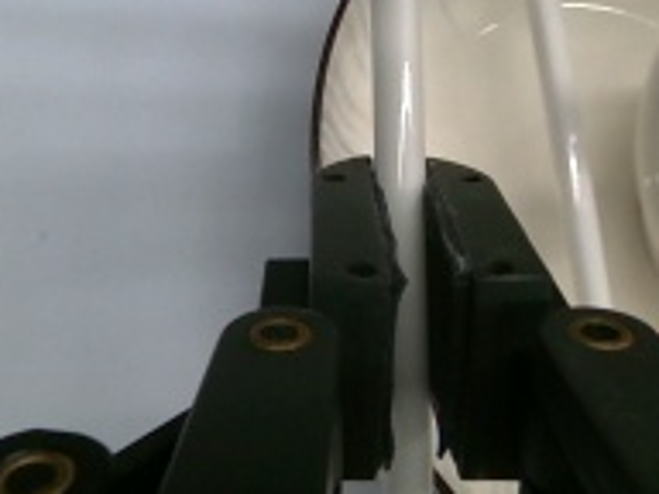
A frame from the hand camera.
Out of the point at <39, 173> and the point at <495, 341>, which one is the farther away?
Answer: The point at <39, 173>.
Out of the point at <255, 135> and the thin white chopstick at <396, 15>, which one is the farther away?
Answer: The point at <255, 135>.
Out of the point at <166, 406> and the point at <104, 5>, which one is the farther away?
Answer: The point at <104, 5>.
